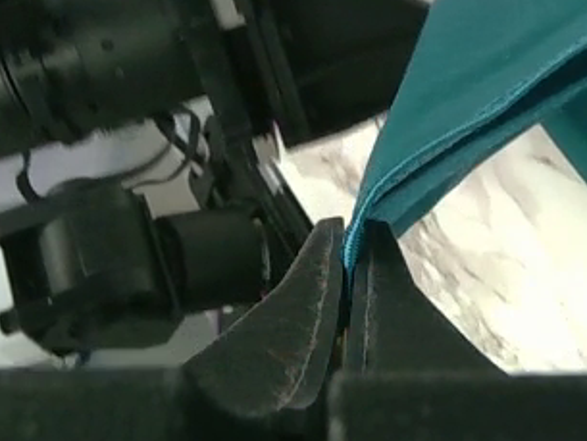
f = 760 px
### Estimate depth: point (362,272). I need it in cm. Round it. Leave out the unit.
11

### Give me the direct distance from point (110,314) to point (270,183). I need it in cm. Round it. Leave out the unit.
13

### Point (270,183) is how far from the camera (cm)? Round it. Leave out the unit.
48

### is the camera less than 24 centimetres away from point (445,245)
no

